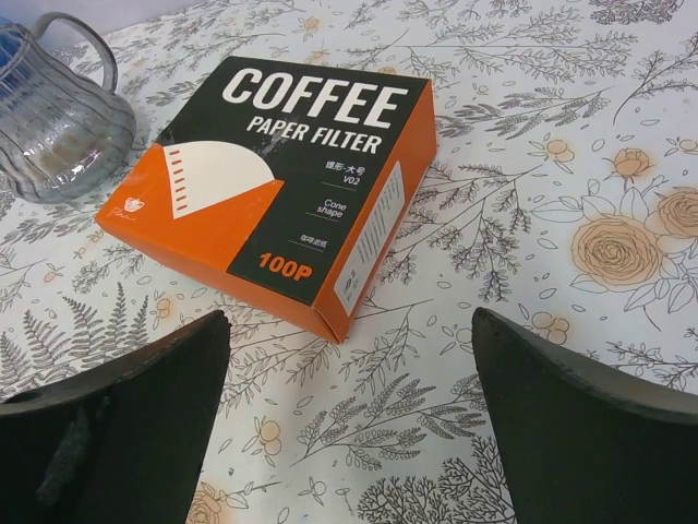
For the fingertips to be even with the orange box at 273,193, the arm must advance 75 mm.
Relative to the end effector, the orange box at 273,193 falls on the left.
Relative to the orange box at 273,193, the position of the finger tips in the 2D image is lower.
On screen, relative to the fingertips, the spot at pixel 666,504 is lower.
